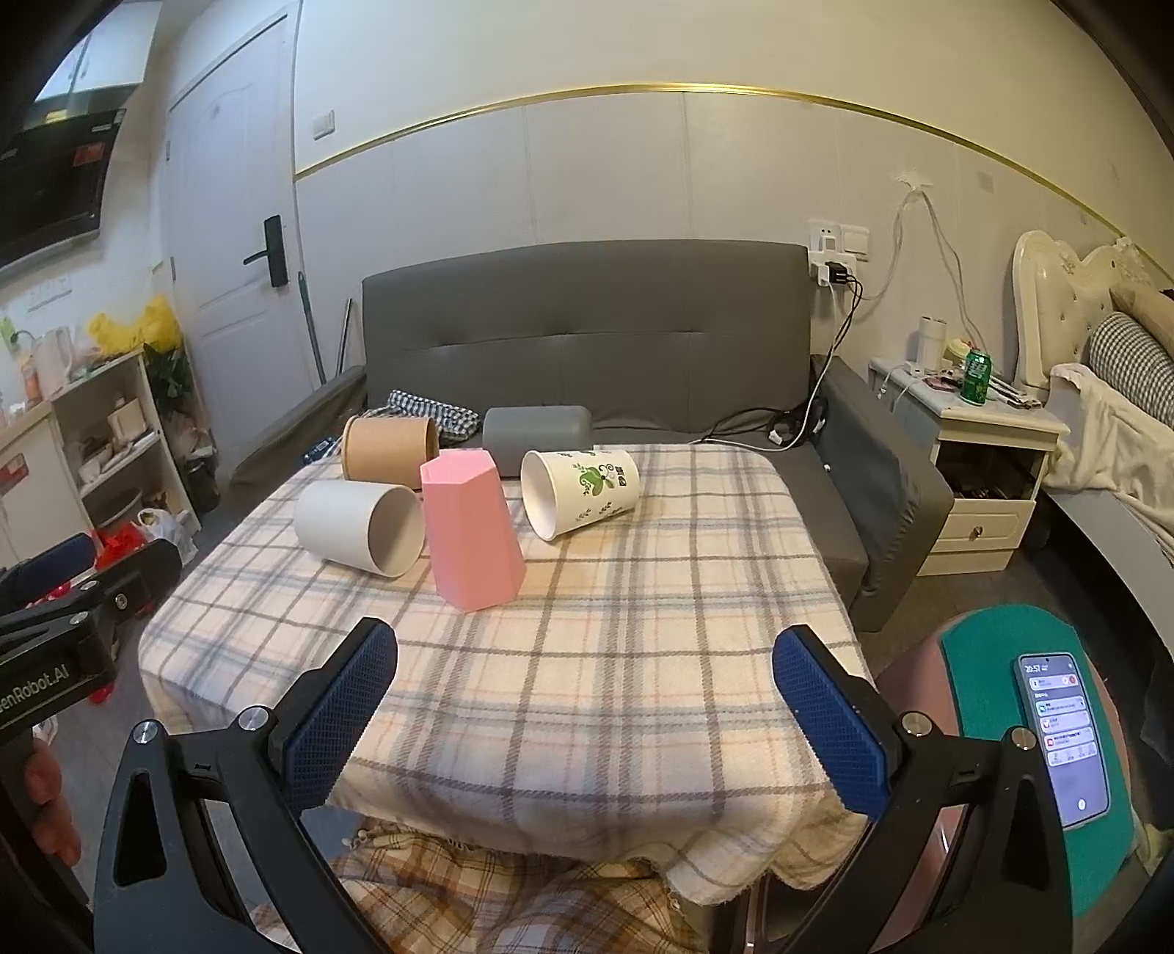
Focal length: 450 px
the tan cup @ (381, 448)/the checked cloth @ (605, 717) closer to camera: checked cloth
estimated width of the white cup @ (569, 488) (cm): 5.8
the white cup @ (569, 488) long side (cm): 10.0
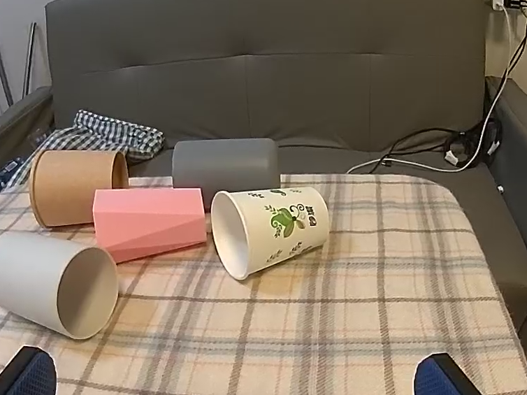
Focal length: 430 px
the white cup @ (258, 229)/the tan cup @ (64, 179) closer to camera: white cup
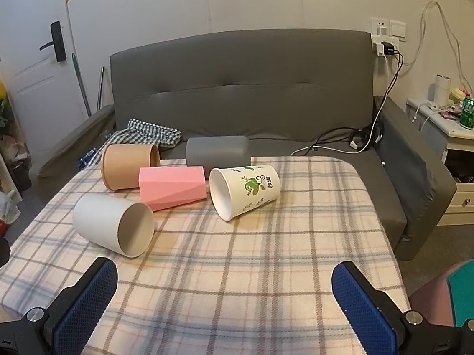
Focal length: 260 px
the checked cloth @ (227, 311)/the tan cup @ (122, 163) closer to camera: checked cloth
